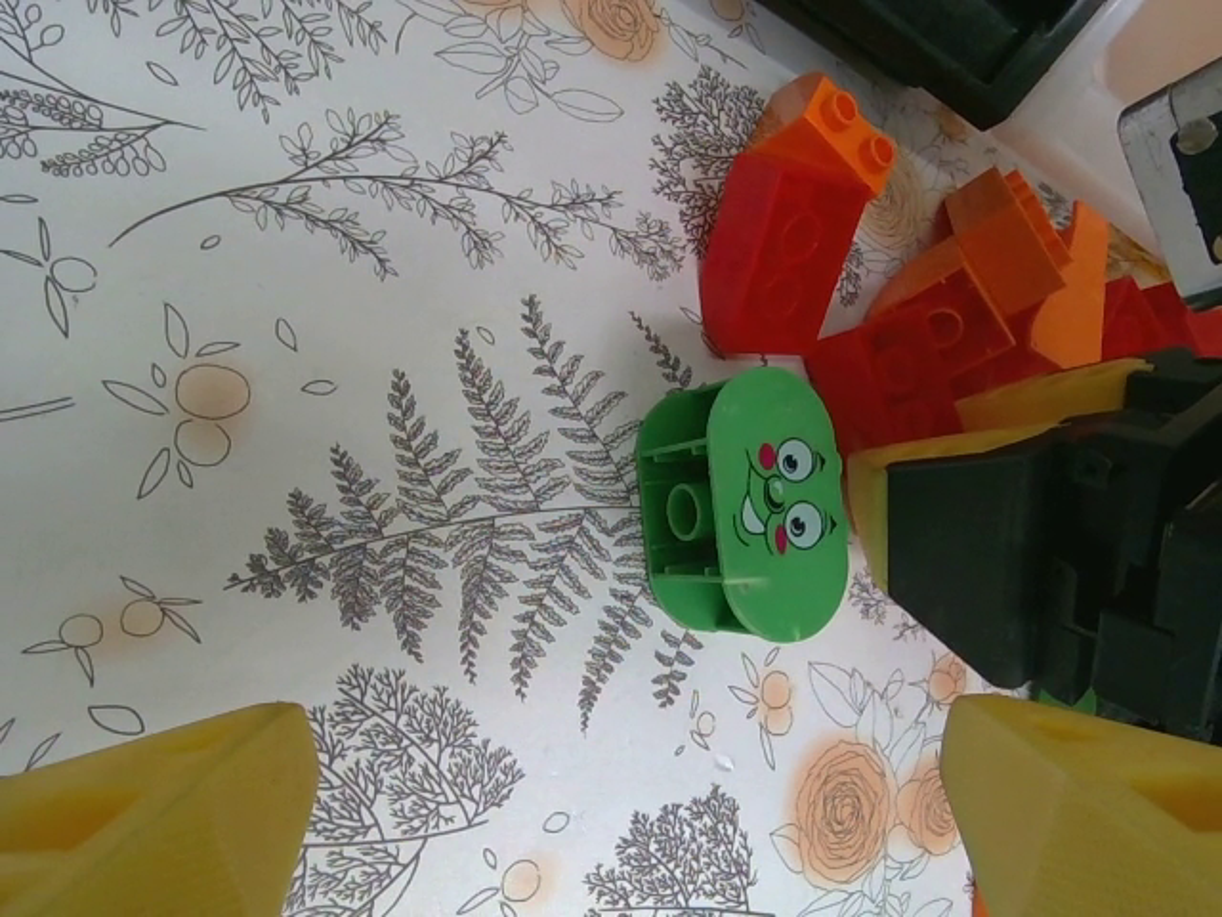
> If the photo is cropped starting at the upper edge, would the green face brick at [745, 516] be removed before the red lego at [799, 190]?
No.
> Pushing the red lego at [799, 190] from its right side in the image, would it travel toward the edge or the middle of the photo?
The middle.
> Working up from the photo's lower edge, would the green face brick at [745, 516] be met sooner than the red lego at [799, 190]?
Yes.
